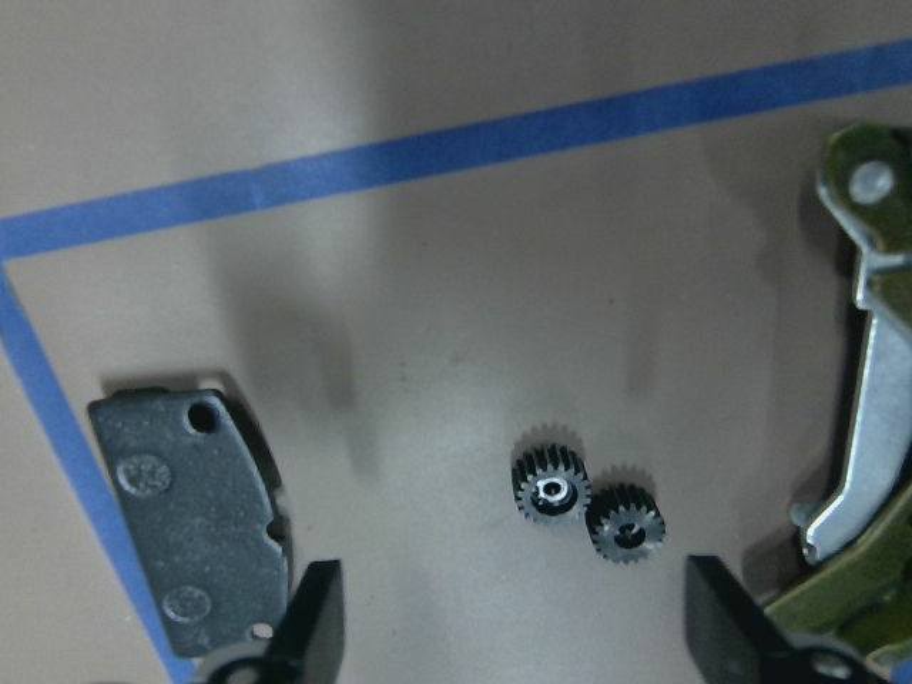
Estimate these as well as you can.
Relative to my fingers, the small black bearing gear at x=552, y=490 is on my right.
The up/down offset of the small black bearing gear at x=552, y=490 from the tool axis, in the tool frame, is 1.2 cm up.
